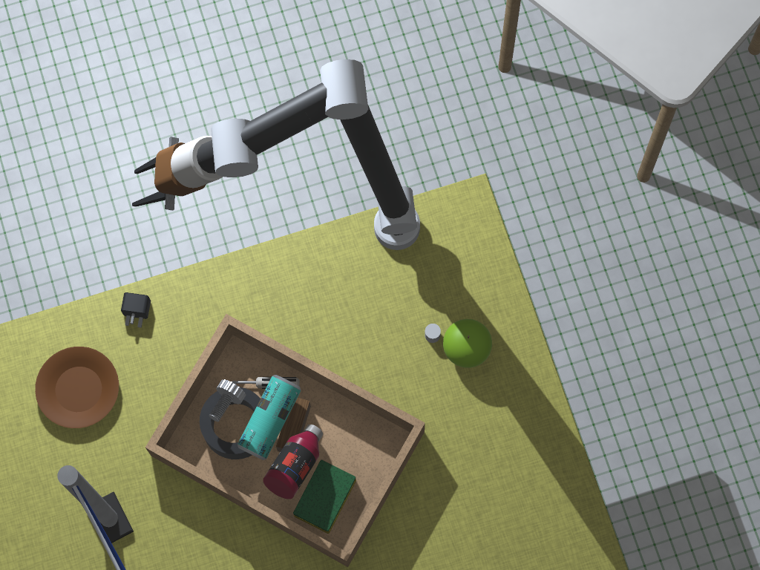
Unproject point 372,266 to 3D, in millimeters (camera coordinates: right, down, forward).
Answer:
(-13, -33, 3229)

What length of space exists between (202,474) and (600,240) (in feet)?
3.942

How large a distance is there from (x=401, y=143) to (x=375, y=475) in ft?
3.431

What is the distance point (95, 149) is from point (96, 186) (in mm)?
83

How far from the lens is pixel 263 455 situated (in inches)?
120.01

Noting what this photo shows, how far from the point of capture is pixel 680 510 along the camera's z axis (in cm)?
374.6

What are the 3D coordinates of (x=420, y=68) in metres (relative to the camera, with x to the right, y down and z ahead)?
(0.087, -0.463, 4.015)

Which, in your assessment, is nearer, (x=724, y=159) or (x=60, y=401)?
(x=60, y=401)

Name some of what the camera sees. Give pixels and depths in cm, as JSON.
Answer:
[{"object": "bolt", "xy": [227, 397], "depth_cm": 308.1}, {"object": "bottle", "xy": [294, 463], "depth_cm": 302.5}]

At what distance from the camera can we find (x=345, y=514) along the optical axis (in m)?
3.108

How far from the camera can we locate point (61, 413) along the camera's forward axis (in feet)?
10.345

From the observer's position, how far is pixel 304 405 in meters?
3.117

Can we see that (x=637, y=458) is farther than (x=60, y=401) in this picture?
Yes

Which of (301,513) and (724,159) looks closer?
(301,513)

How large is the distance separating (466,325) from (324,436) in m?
0.303

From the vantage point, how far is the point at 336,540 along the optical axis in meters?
3.096

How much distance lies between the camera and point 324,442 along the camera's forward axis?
3.142 meters

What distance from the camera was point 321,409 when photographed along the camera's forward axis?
315.7 centimetres
